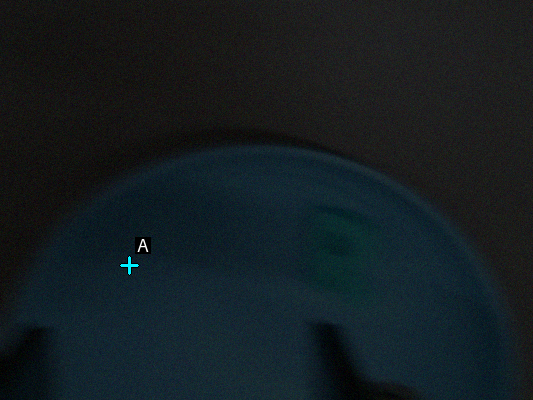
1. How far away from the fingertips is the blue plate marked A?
0.06 m.
